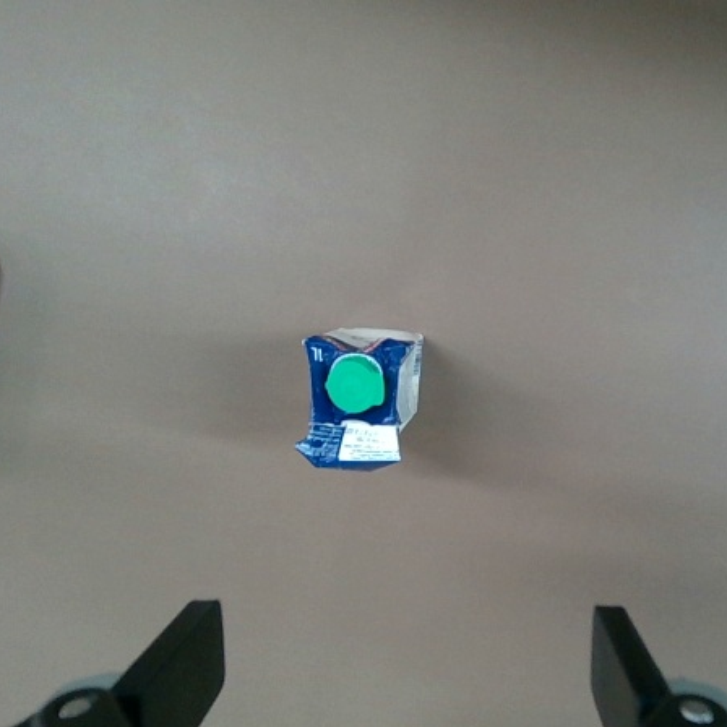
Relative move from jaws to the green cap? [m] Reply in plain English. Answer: Move 0.044 metres to the left, 0.041 metres up and 0.199 metres forward.
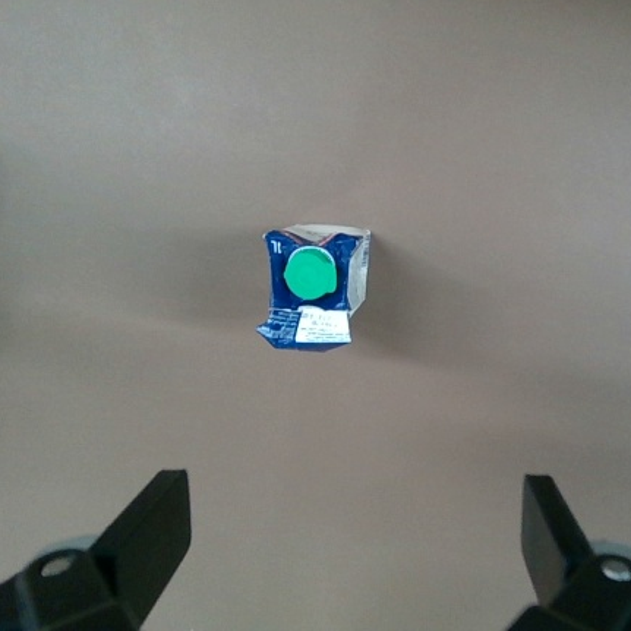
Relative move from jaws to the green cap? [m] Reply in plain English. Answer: Move 0.044 metres to the left, 0.043 metres up and 0.202 metres forward.
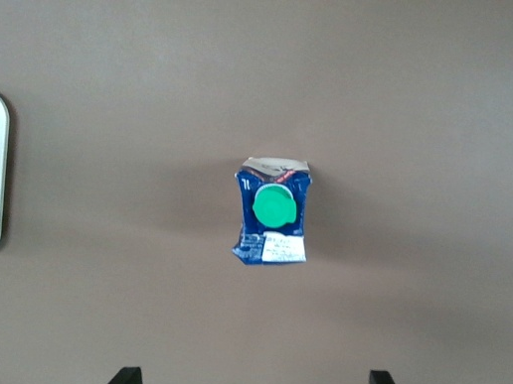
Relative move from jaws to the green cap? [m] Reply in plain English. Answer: Move 0.004 metres to the right, 0.071 metres up and 0.146 metres forward.
